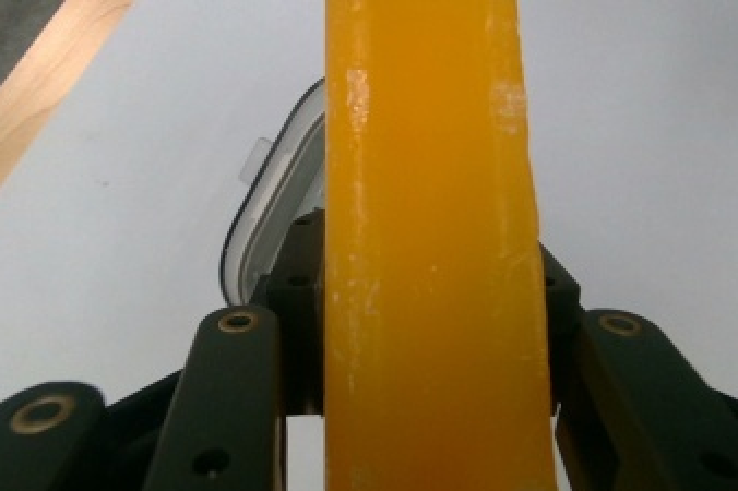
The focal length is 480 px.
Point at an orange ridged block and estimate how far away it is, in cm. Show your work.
Position in the image: (439, 426)
Edge pixels: (326, 261), (540, 261)
Span in the image = 540 - 326 = 214 px
Actual span: about 3.4 cm
Depth = focal length * actual span / span in the image = 480 * 3.4 / 214 = 7.6 cm
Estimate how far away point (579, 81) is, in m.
0.257
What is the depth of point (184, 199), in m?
0.262
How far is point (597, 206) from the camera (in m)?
0.244
